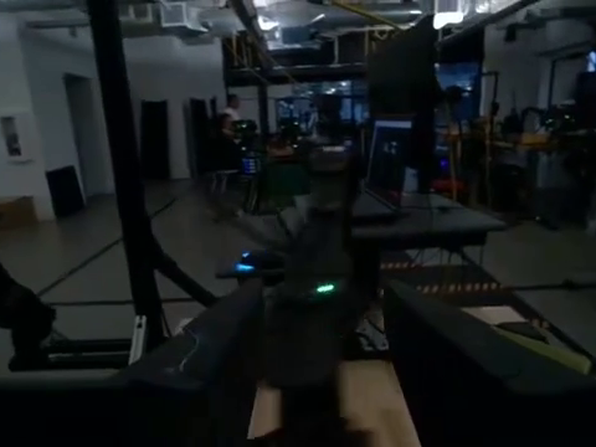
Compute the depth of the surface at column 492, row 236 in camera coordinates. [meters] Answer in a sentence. It's roughly 3.96 meters from the lens.
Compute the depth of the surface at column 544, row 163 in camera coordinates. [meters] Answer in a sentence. It's roughly 4.35 meters from the lens.
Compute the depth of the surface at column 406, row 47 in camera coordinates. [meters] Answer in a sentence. It's roughly 1.09 meters from the lens.
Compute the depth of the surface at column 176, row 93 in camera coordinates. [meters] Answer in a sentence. It's roughly 5.53 meters from the lens.
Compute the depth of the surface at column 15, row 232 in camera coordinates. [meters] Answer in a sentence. It's roughly 4.70 meters from the lens.
